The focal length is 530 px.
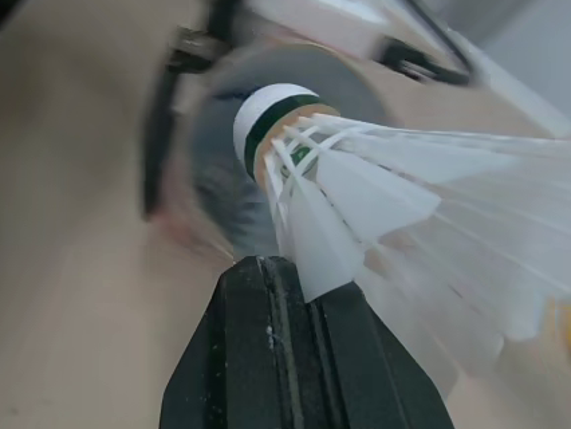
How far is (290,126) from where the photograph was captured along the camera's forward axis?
0.12 m

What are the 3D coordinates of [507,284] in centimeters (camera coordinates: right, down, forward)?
(4.3, 1.4, 10.7)

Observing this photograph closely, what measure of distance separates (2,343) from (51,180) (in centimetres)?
8.5

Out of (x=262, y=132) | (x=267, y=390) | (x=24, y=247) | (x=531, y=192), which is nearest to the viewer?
(x=267, y=390)

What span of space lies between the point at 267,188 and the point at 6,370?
0.14m

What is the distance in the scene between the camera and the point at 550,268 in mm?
107

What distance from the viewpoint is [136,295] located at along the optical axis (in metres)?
0.24

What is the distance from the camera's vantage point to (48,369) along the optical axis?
20.1 centimetres

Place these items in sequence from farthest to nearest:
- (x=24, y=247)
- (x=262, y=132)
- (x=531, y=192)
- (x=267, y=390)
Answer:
(x=24, y=247) > (x=262, y=132) > (x=531, y=192) > (x=267, y=390)

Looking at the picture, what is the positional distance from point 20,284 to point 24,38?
0.16 m

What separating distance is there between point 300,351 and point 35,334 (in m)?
0.17

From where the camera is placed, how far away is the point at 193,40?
206mm

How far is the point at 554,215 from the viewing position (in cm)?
10.3

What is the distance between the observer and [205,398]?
61 mm

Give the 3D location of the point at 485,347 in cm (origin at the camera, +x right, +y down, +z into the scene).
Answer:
(4.0, 2.7, 11.1)

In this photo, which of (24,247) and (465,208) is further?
(24,247)

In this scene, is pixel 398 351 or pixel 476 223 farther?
pixel 476 223

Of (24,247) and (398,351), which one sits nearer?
(398,351)

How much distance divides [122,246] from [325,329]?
7.94 inches

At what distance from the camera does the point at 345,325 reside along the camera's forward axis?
0.07 metres

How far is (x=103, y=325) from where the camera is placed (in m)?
0.23

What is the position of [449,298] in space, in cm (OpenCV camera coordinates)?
(3.2, 1.7, 10.8)

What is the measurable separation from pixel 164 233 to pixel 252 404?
0.723ft
